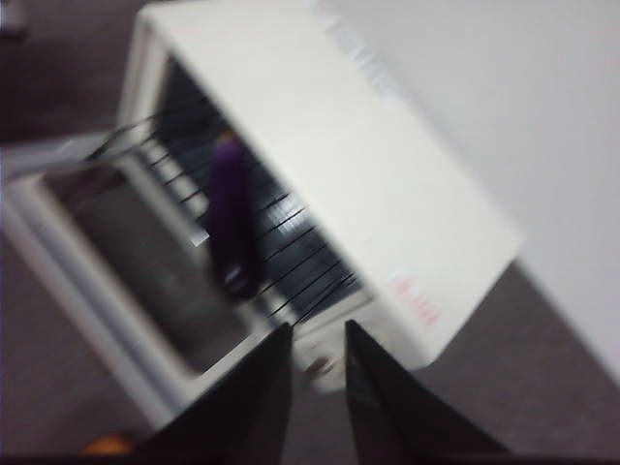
In this image, the depth of the oven at 387,194 is roughly 38 cm.
The estimated depth of the spot at pixel 275,300 from the camera is 47 cm.
For the spot at pixel 353,87 versus the spot at pixel 384,414, closer to the camera is the spot at pixel 384,414.
The vector from the spot at pixel 275,300 to the spot at pixel 279,336 has a length of 37 cm.
Of the spot at pixel 438,424 and the spot at pixel 565,333, nearest the camera position is the spot at pixel 438,424.
Between the spot at pixel 279,336 and the spot at pixel 308,149, the one that comes first in depth is the spot at pixel 279,336.
